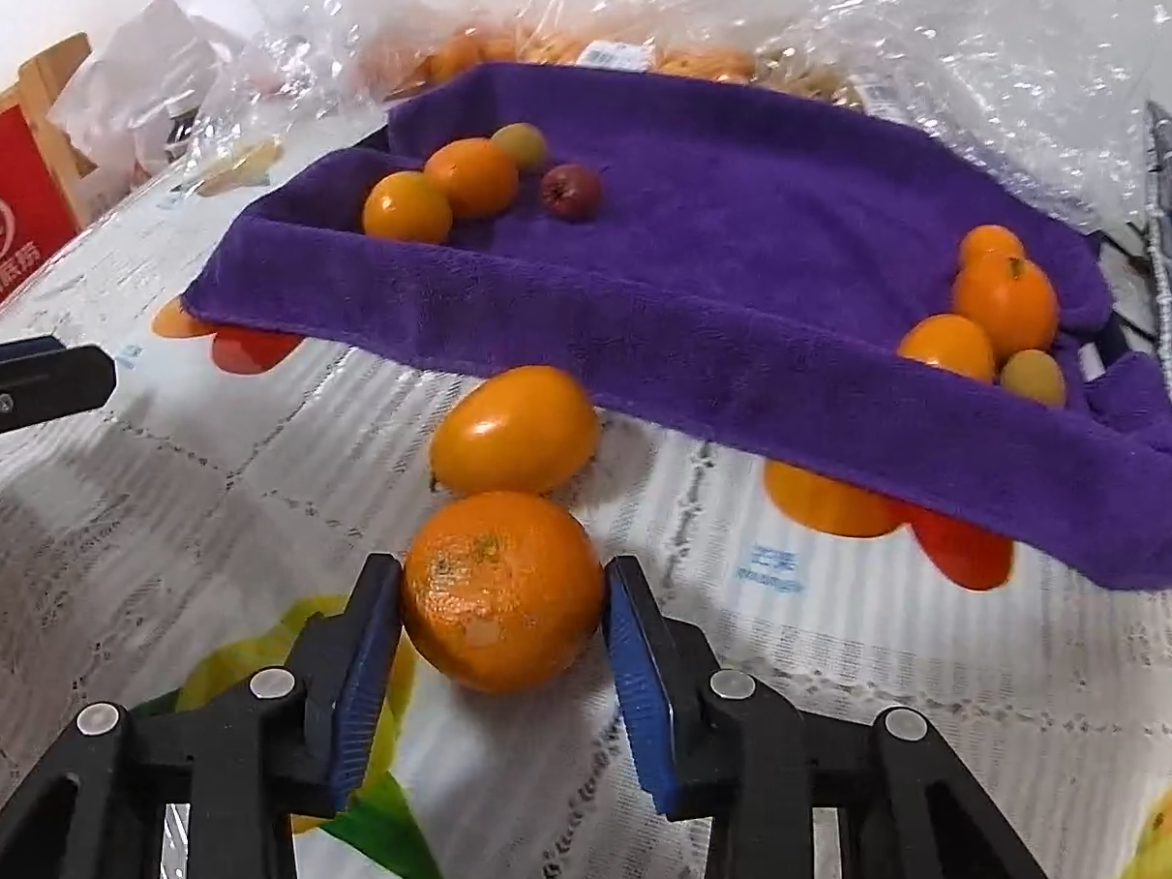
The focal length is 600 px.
<question>In camera depth, does carrying the purple towel at pixel [767, 242] to the large orange at pixel [999, 290] take it farther from the lens or closer to the lens?</question>
<answer>closer</answer>
<question>quick one: does the oval orange fruit at pixel [406, 207] move right or left to get to the large orange at pixel [999, 290]?</question>
<answer>right</answer>
<question>The round orange at pixel [503, 579] is fixed in place; which horizontal direction should the large orange at pixel [999, 290] be shifted to reach it?</question>
<answer>left</answer>
<question>Robot gripper fingers open to 0.8 inches: is the round orange at pixel [503, 579] narrow enough to fit between them?</question>
<answer>No.</answer>
<question>Which direction, right or left, would a robot push the purple towel at pixel [767, 242] to get it to the round orange at pixel [503, 579]?</question>
<answer>left</answer>
<question>The oval orange fruit at pixel [406, 207] doesn't move. Which direction in the frame, up or down, does the round orange at pixel [503, 579] have to travel to reach it?</question>
<answer>up</answer>
<question>Which is it for the purple towel at pixel [767, 242] to reach the round orange at pixel [503, 579]: farther from the camera, or closer to it?</question>
<answer>closer</answer>
